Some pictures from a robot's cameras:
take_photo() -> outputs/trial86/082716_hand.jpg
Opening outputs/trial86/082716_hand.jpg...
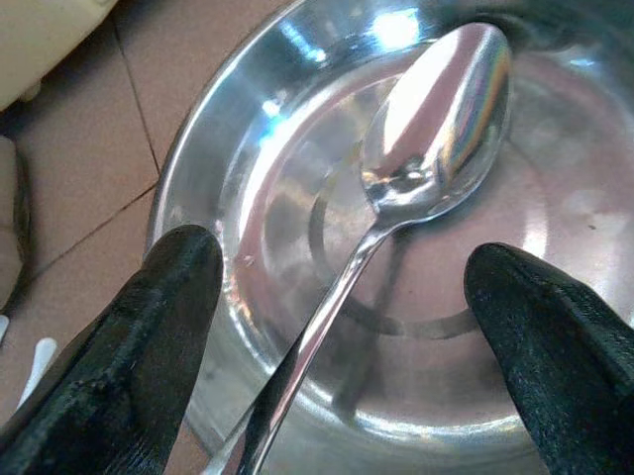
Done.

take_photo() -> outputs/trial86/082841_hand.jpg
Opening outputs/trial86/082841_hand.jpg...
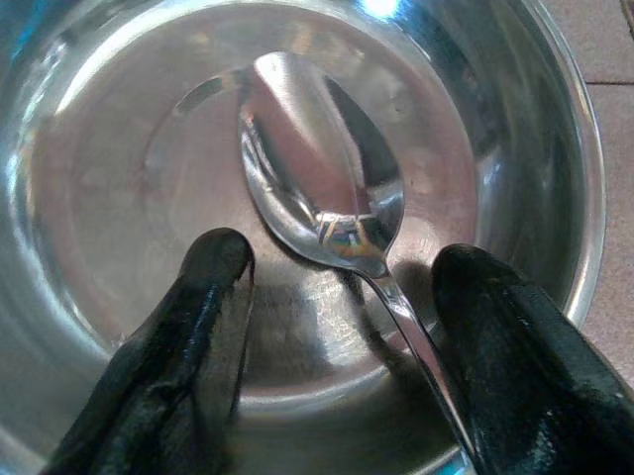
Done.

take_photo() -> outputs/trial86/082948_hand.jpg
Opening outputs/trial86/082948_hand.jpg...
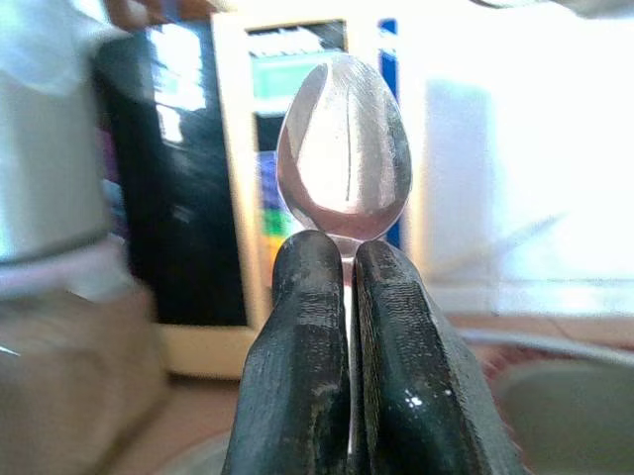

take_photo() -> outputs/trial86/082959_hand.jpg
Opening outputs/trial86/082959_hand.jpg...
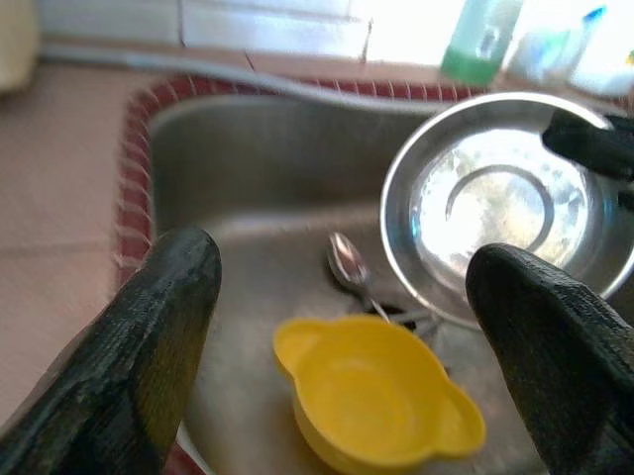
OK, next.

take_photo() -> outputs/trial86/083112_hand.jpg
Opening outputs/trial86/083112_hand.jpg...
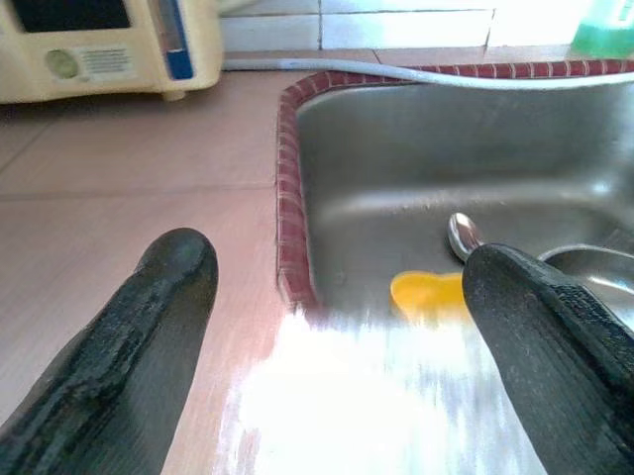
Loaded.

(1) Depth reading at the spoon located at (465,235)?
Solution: The depth is 16.6 inches.
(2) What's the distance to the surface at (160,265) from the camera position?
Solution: Roughly 3.2 inches.
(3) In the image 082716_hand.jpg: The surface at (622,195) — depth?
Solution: Its depth is about 4.1 inches.
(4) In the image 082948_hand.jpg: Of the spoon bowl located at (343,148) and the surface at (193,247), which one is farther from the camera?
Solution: Probably the surface at (193,247).
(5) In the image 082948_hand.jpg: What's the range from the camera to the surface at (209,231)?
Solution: 11.8 inches or so.
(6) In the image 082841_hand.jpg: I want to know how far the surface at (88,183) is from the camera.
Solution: Depth: 4.6 inches.
